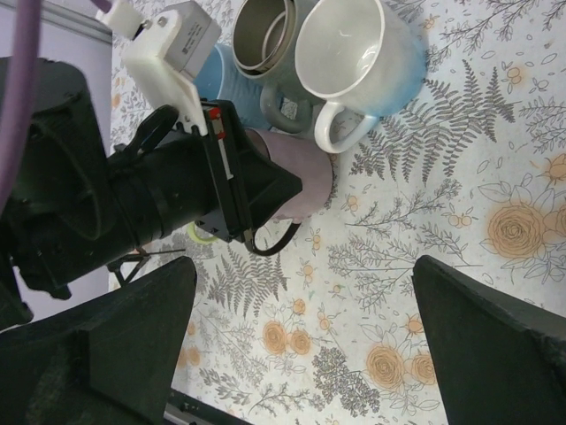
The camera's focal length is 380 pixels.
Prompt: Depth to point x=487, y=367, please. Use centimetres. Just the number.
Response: 8.5

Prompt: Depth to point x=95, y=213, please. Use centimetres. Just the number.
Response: 21.2

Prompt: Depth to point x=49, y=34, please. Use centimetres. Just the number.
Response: 78.5

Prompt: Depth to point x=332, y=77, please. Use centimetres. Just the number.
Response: 35.6

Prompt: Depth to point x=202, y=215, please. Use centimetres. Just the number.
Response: 27.0

